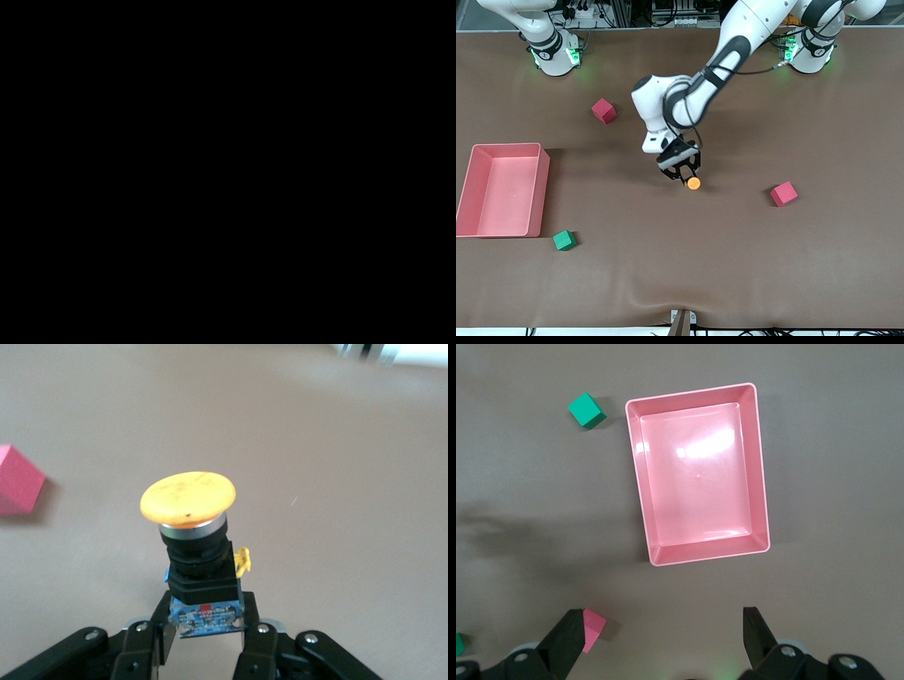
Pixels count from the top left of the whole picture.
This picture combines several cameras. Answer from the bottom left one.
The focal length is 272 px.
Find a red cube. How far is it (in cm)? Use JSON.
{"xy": [17, 480], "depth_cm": 31.3}
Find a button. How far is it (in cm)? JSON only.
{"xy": [199, 554], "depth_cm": 11.0}
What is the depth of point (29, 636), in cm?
25.6
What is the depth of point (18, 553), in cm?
30.5
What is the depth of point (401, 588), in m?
0.232
